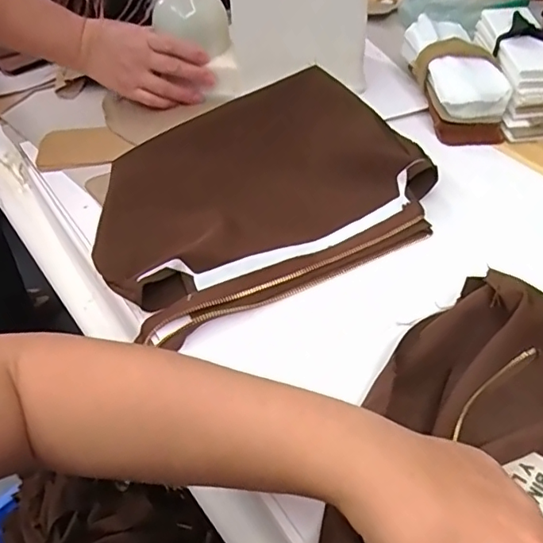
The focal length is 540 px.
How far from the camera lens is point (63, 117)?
682mm

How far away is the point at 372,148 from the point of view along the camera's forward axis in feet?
1.693

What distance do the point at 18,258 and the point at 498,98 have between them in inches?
30.79

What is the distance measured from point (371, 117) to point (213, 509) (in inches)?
15.03

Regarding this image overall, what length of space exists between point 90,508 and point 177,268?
54.8 centimetres

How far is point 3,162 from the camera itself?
63.3cm

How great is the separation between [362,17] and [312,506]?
514mm

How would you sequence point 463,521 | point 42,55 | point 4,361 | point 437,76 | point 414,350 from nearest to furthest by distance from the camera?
1. point 463,521
2. point 4,361
3. point 414,350
4. point 437,76
5. point 42,55

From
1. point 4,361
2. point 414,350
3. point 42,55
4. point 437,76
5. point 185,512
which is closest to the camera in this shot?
point 4,361

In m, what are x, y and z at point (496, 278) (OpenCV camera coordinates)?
(0.158, 0.005, 0.376)

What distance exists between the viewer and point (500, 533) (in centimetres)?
24.1

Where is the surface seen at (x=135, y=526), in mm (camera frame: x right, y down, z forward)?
(-194, 364, 764)

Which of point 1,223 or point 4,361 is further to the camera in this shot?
point 1,223

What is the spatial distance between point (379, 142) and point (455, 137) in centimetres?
12.1

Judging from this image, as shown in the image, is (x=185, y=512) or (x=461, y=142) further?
(x=185, y=512)

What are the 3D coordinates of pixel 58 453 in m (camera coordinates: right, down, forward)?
(-0.111, 0.095, 0.279)

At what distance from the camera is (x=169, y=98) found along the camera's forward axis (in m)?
0.634

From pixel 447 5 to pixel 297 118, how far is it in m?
0.369

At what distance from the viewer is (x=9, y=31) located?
64.9cm

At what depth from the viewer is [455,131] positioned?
1.926 ft

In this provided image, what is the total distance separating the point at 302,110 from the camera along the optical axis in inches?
21.18

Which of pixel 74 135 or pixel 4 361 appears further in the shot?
pixel 74 135

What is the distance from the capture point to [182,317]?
1.400ft
